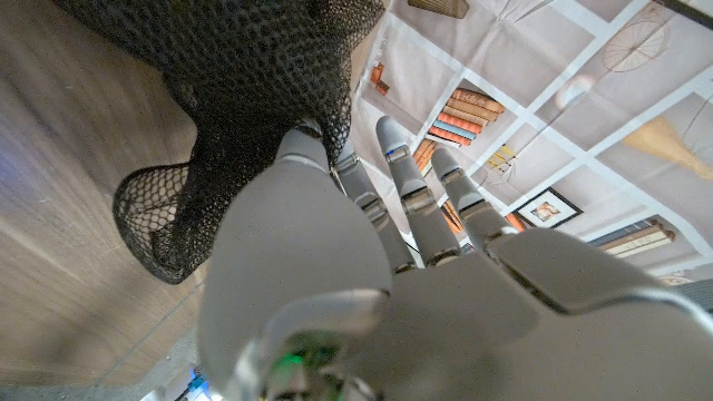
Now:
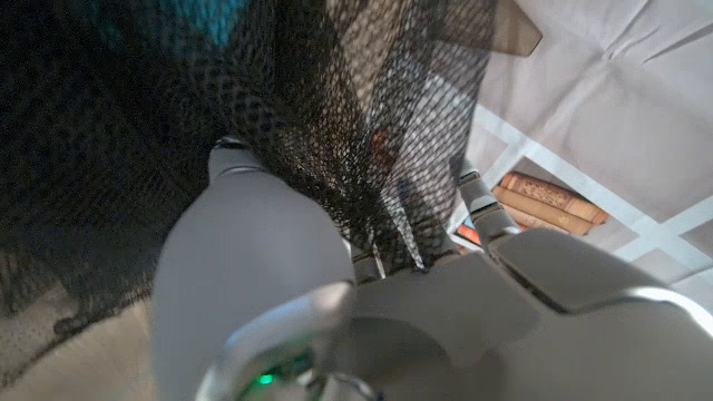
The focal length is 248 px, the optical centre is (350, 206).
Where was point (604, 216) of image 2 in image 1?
[502, 108]
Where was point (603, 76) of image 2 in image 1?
[497, 30]
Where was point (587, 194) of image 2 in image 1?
[494, 96]
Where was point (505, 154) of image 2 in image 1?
[454, 77]
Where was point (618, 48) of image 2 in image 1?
[503, 15]
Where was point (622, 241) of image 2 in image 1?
[511, 121]
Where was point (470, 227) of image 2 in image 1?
[437, 127]
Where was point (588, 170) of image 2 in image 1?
[494, 83]
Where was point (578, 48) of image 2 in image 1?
[486, 14]
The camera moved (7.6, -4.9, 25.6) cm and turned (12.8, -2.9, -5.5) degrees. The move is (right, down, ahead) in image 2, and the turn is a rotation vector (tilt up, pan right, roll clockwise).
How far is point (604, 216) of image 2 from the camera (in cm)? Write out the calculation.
Match in image 1: (502, 108)
Lens distortion: small, but non-square pixels can throw off triangulation
Depth ~ 27.8 cm
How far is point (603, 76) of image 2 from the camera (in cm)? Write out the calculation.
Match in image 1: (497, 30)
Lens distortion: small, but non-square pixels can throw off triangulation
Depth ~ 23.5 cm
